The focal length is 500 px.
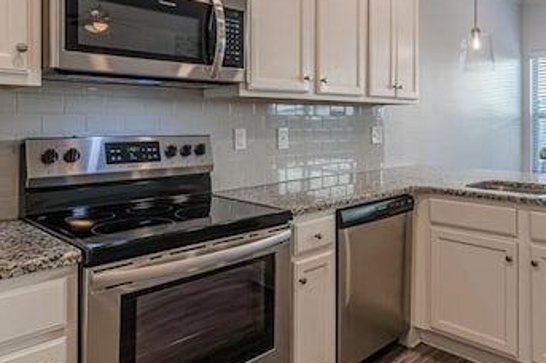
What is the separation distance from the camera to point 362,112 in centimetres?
331

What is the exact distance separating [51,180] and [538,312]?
213 centimetres

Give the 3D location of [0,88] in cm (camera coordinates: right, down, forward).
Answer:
(-90, -32, 179)

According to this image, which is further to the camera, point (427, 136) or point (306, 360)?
point (427, 136)

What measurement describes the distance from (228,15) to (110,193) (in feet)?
2.82

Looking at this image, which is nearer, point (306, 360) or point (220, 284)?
point (220, 284)

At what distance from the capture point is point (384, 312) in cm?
259

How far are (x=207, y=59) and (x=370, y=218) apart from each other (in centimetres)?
108

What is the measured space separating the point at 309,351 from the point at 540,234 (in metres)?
1.15

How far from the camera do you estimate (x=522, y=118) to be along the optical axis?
17.5 feet

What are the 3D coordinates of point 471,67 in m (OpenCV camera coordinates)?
(1.22, -0.70, 2.90)

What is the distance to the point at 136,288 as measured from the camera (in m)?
1.61

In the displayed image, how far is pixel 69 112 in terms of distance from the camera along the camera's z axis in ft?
6.72

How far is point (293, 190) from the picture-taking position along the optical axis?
259cm

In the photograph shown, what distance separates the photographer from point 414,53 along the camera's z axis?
10.2 ft

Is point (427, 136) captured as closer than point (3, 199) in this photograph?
No

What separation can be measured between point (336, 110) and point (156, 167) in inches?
52.5

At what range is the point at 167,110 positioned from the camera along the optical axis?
2329 millimetres

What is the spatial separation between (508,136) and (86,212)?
14.8ft

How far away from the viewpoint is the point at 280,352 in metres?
2.05

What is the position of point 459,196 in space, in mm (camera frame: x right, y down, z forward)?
(959, 78, 2500)

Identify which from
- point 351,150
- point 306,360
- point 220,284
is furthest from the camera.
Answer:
point 351,150

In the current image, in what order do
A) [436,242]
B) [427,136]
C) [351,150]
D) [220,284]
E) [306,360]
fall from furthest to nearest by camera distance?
[427,136], [351,150], [436,242], [306,360], [220,284]
